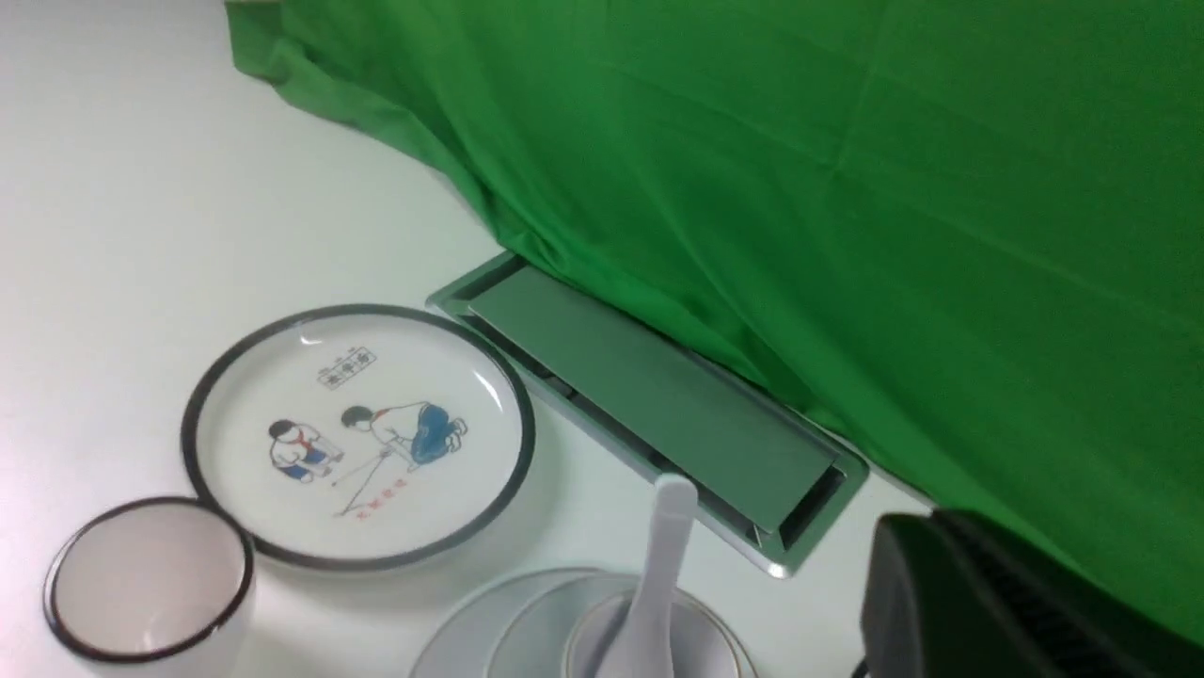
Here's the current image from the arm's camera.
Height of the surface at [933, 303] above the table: 0.123 m
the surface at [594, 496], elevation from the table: 0.000 m
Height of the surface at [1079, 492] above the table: 0.065 m
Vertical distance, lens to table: 0.425 m
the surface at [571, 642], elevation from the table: 0.033 m
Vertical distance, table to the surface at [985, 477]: 0.034 m
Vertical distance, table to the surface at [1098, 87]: 0.266 m
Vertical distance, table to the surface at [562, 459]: 0.000 m
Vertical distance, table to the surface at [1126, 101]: 0.266 m
